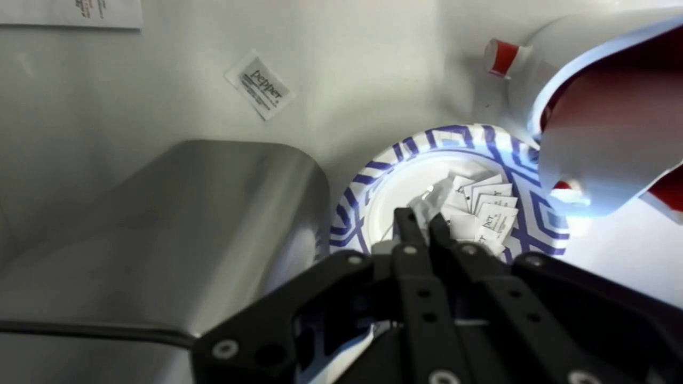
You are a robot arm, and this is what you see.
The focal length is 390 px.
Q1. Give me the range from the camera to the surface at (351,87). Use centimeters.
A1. about 24.2 centimeters

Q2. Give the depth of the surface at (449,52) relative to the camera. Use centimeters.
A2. about 23.1 centimeters

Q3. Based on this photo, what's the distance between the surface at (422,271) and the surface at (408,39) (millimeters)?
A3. about 164 millimeters

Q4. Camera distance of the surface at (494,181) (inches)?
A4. about 10.1 inches

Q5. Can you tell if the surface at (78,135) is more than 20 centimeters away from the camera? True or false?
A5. true

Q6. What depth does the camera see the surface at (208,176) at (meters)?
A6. about 0.210 meters

